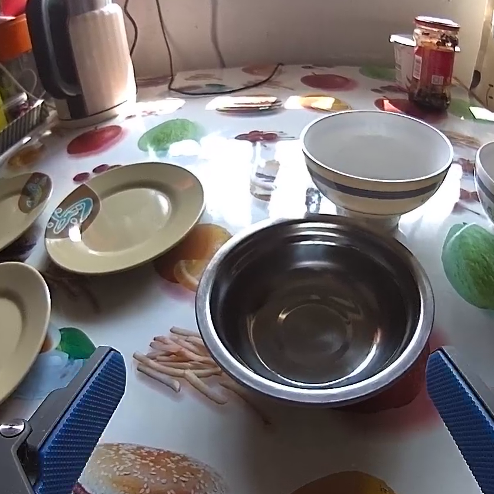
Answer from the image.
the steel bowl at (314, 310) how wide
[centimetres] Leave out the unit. 12.7
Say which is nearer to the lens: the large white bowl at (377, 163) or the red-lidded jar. large white bowl
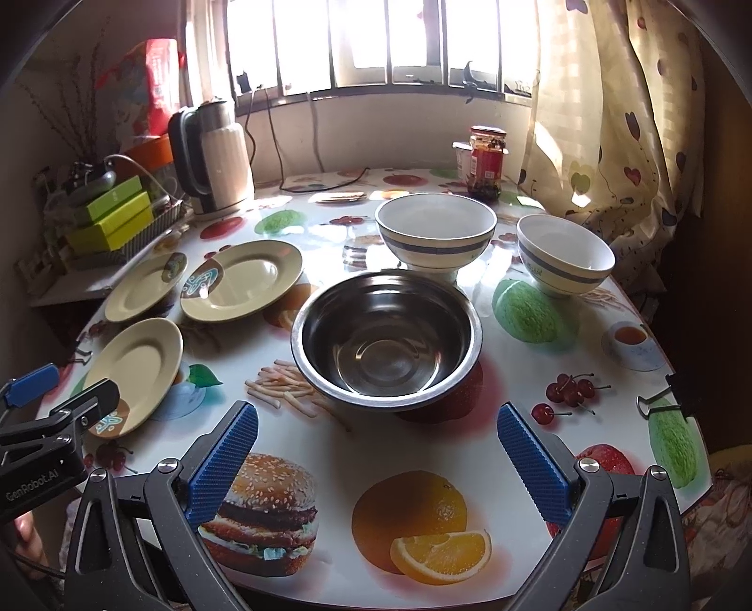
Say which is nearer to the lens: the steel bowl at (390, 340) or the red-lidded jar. steel bowl
